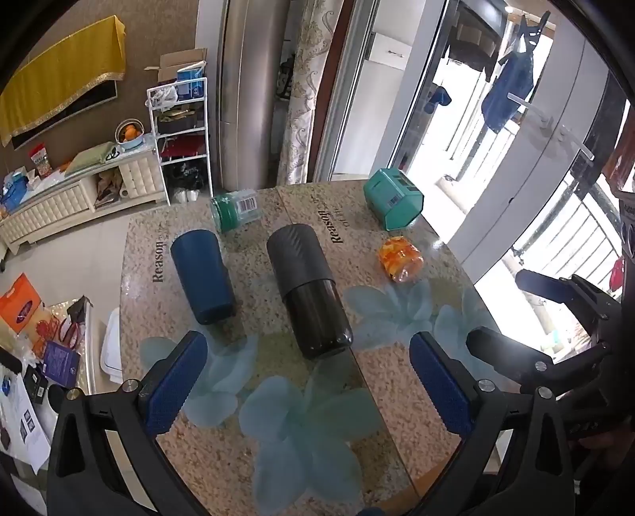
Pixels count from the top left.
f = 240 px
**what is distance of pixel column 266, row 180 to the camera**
162.6 centimetres.

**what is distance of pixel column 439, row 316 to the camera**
38.2 centimetres.

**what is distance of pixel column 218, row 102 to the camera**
109.6 centimetres.

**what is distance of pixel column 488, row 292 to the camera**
153.9 centimetres.

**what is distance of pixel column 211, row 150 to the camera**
135.2 centimetres.

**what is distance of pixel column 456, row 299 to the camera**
41.4 centimetres.

